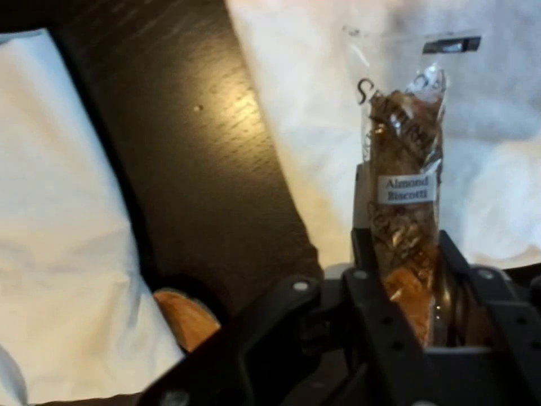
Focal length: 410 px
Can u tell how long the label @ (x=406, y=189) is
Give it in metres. Best guess, 0.02 m.
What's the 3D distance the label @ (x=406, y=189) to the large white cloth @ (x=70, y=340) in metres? Somewhere around 0.29 m.
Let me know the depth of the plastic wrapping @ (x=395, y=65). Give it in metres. Around 0.20 m.
